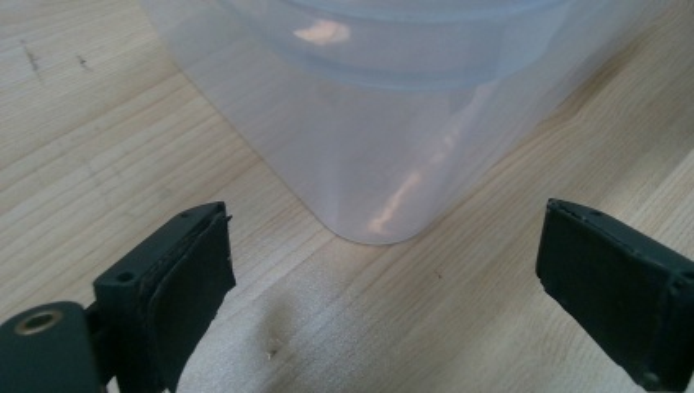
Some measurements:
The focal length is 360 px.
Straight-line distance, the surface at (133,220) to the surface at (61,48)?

Straight line: 12.4 centimetres.

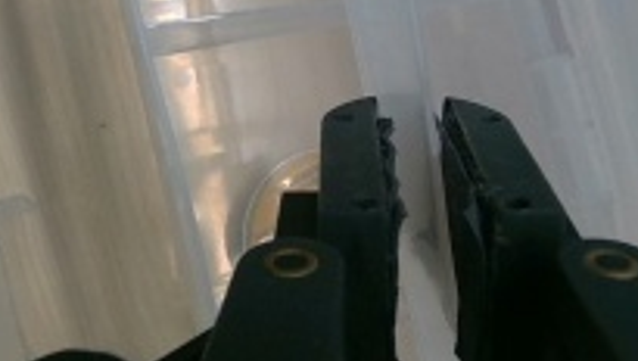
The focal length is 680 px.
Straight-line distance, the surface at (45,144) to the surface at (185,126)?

Straight line: 5.2 centimetres.

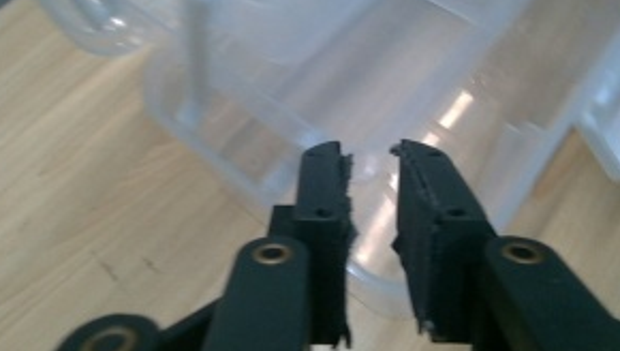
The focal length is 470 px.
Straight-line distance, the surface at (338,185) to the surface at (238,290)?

Straight line: 3.3 centimetres.

